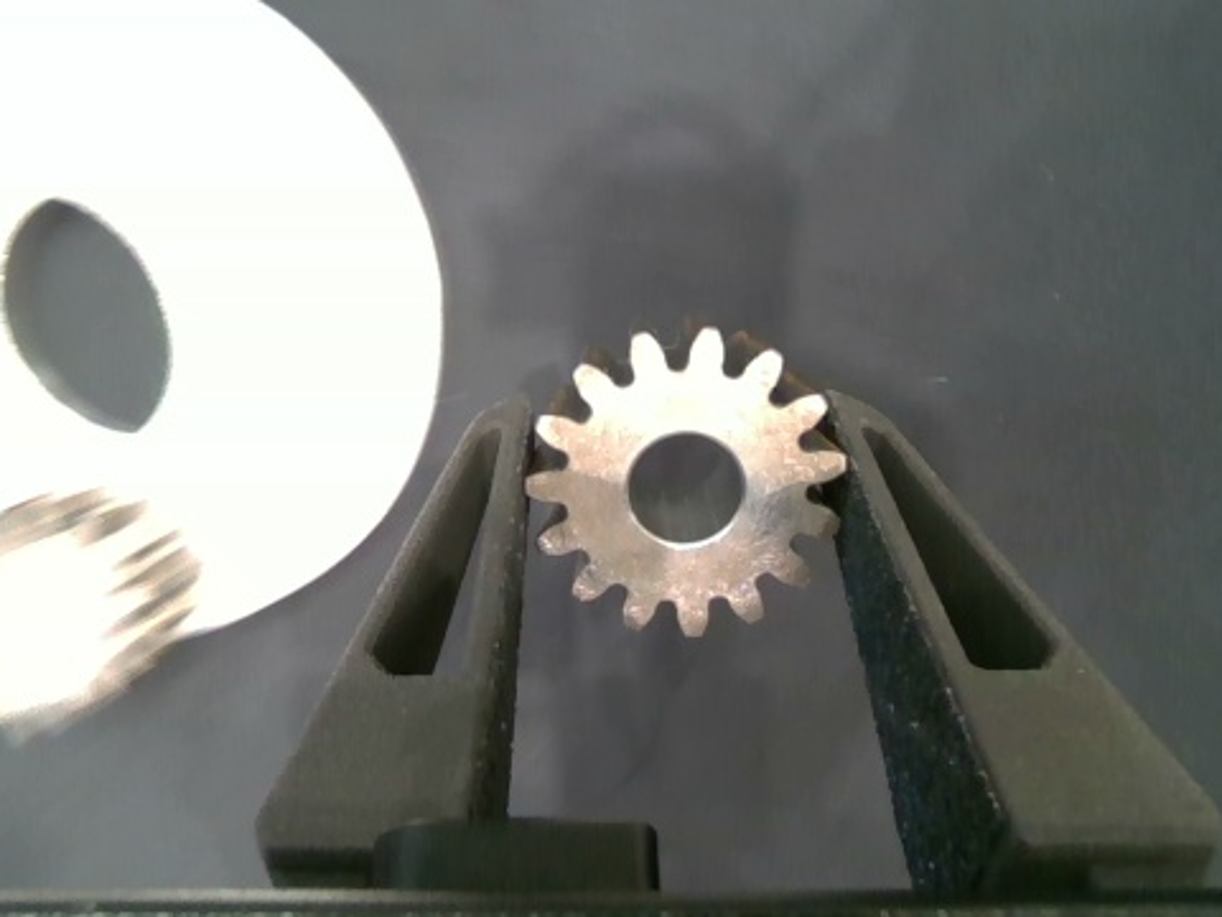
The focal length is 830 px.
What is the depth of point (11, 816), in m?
0.21
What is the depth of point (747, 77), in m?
0.15
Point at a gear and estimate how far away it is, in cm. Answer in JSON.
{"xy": [673, 403], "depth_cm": 10.4}
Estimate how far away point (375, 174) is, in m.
0.16
